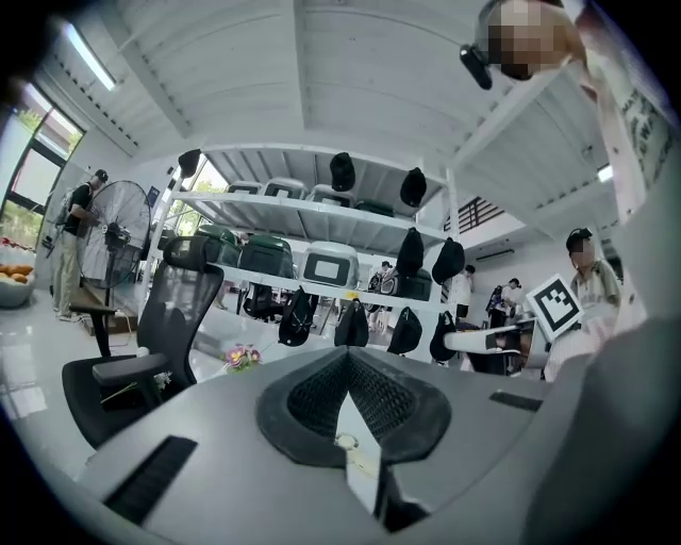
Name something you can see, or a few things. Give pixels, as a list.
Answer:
- fan (113, 236)

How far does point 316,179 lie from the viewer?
116.3 cm

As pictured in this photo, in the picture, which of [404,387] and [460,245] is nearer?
[404,387]

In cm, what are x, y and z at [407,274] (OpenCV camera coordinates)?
(31.8, 1.5, 77.8)

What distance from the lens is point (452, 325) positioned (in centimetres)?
73.9

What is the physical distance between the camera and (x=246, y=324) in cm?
104.6

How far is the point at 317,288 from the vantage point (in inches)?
29.01

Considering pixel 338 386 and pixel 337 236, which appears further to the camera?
pixel 337 236

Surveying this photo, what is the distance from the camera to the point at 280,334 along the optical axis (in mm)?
642

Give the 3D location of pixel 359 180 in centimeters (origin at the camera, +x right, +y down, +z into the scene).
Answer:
(11.4, -68.3, 111.0)

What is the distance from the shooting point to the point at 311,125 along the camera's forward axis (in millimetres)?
1474

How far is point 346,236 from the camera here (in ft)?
3.937

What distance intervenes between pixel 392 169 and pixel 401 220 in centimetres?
40.2

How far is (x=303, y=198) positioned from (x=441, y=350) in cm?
118.4

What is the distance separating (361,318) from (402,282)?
1.419 feet

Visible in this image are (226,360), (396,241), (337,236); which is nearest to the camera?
(226,360)

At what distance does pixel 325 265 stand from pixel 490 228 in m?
4.057

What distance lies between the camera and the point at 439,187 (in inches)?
38.21
